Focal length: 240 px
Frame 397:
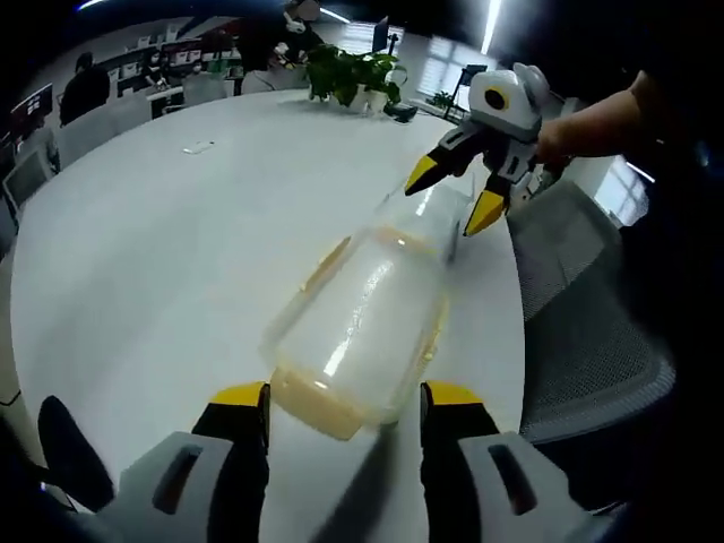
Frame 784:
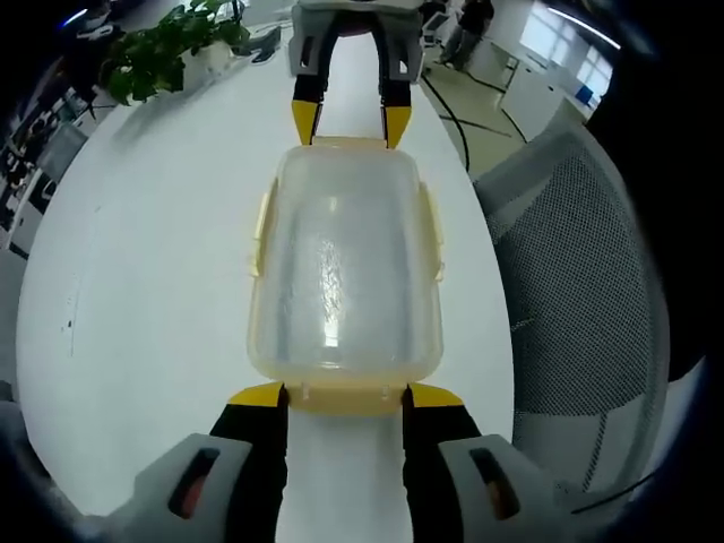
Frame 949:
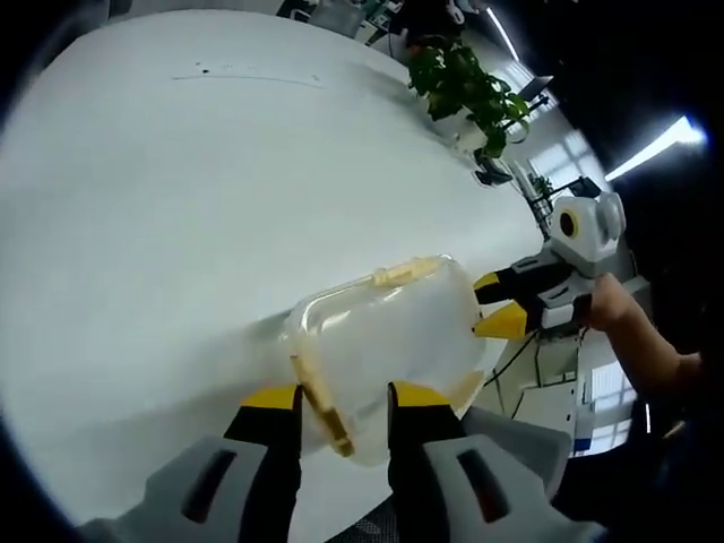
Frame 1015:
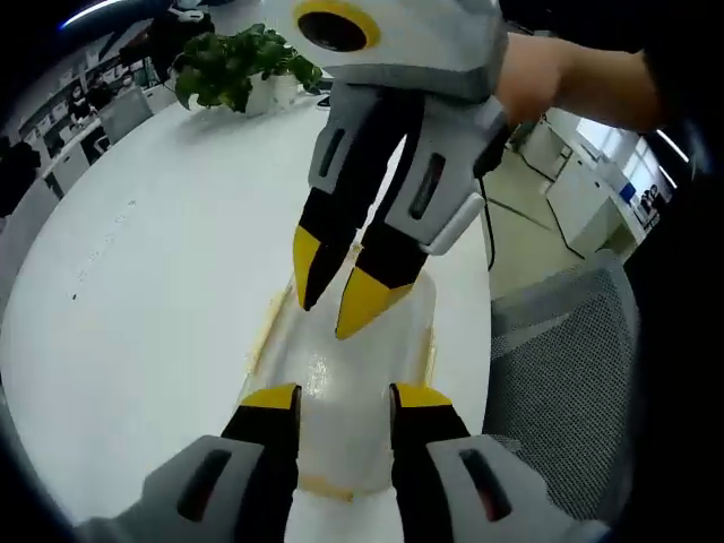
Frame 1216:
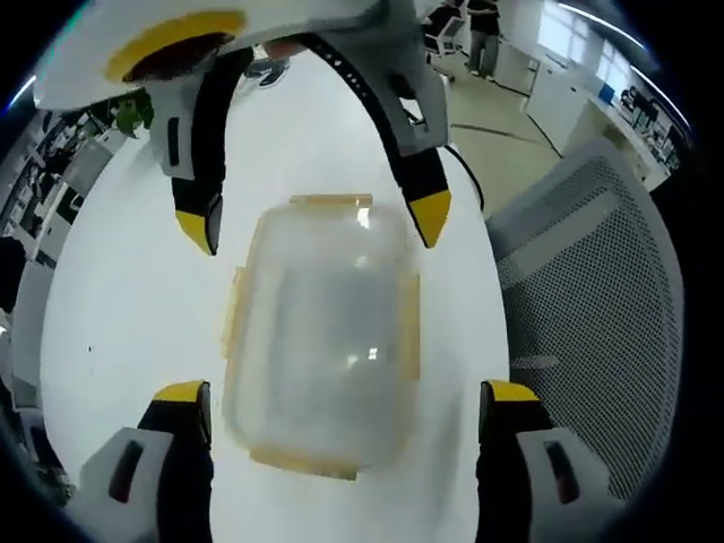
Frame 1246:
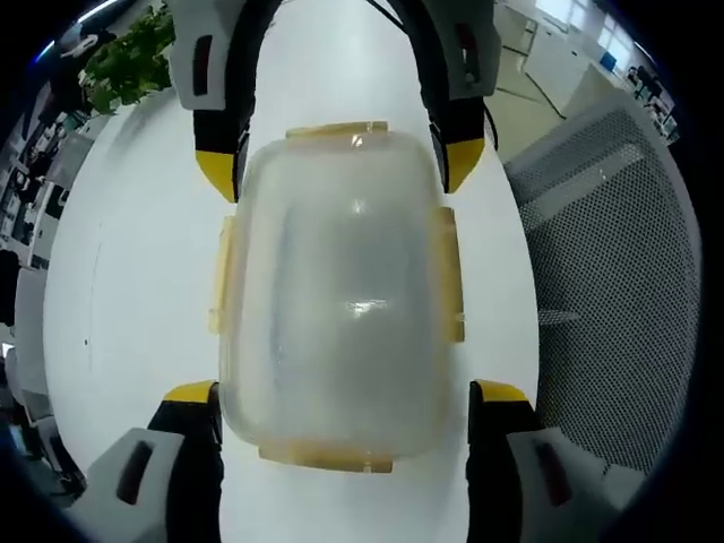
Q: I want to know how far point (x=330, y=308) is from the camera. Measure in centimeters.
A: 16.2
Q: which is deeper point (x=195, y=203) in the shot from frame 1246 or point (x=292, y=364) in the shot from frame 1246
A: point (x=195, y=203) in the shot from frame 1246
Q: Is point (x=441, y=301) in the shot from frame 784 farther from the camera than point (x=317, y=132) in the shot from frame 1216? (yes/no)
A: No
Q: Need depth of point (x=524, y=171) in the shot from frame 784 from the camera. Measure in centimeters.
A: 21.2
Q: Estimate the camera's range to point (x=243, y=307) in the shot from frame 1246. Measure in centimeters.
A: 16.9
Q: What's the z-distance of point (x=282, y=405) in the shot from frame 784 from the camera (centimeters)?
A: 8.5
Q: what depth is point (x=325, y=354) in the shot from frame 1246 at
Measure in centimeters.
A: 15.5
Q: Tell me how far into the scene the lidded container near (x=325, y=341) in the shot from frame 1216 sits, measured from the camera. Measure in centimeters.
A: 19.7
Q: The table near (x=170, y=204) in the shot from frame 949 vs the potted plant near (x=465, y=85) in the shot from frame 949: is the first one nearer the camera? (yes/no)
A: Yes
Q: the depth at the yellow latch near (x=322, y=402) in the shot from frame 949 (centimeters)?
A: 10.6
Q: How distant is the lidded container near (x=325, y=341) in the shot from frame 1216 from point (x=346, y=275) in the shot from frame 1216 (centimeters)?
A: 6.3
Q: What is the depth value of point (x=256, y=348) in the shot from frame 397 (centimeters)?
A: 14.9
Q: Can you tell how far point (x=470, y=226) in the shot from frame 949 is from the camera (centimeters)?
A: 44.2
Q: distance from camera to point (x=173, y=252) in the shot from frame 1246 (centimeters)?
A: 19.6
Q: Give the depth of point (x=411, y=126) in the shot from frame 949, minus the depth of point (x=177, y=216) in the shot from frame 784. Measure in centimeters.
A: 24.9
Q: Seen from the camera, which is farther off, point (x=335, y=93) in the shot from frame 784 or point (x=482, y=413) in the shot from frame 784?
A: point (x=335, y=93) in the shot from frame 784
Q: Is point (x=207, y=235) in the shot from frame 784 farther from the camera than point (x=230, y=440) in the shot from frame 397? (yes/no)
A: Yes
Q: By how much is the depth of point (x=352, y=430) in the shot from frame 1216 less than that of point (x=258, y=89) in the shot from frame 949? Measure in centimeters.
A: 8.3
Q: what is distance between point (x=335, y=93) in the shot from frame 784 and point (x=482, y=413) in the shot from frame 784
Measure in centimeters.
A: 49.6
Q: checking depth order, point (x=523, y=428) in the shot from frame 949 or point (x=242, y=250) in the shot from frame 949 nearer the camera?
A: point (x=242, y=250) in the shot from frame 949
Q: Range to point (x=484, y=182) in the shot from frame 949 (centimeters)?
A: 63.8
